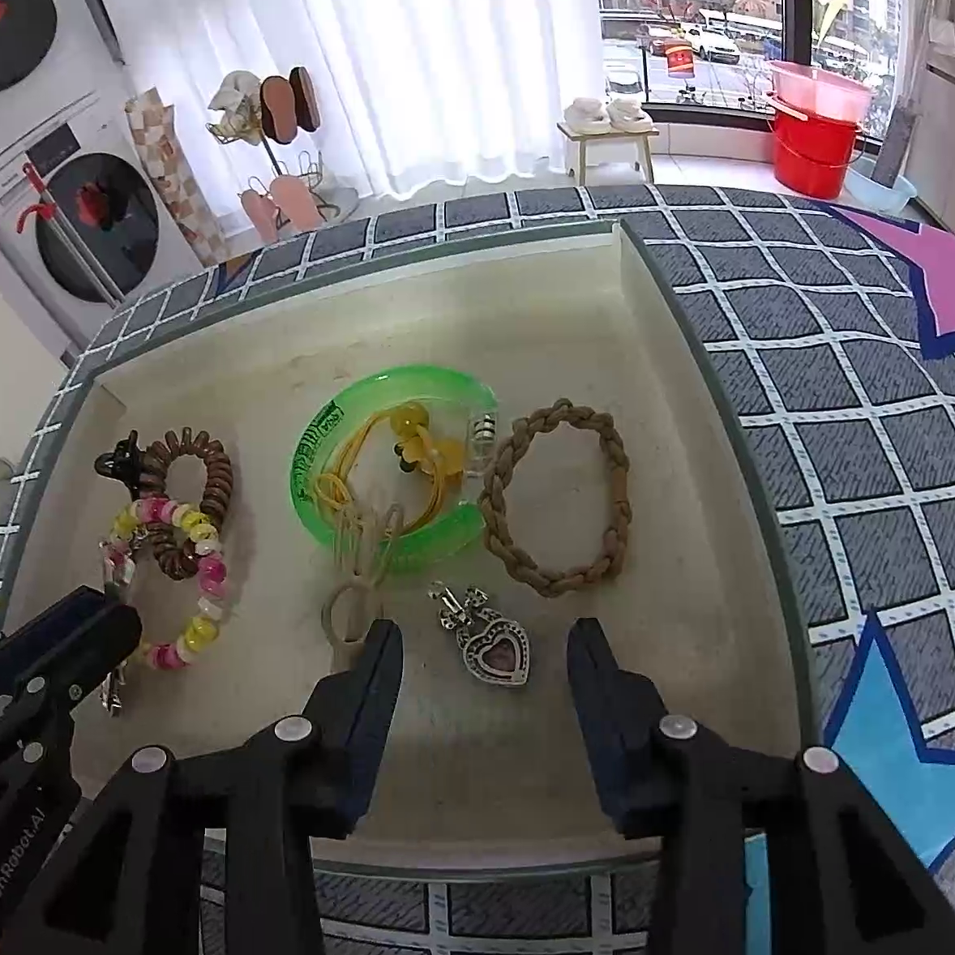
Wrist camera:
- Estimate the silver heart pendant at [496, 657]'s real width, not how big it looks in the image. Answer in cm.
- around 1.7 cm
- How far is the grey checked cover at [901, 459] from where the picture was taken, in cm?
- around 13.7 cm
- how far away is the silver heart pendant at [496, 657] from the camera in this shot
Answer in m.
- around 0.131 m
